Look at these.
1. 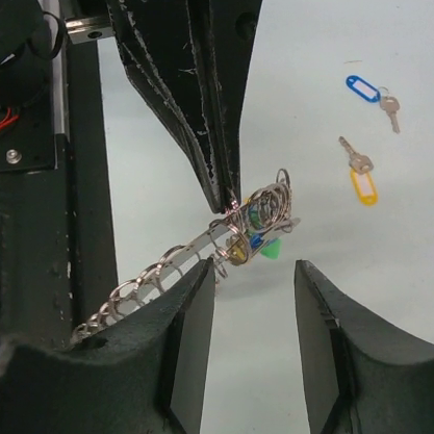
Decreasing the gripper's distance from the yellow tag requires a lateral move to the right.
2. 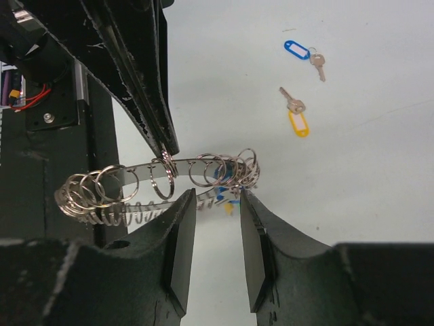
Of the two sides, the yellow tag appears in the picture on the right.
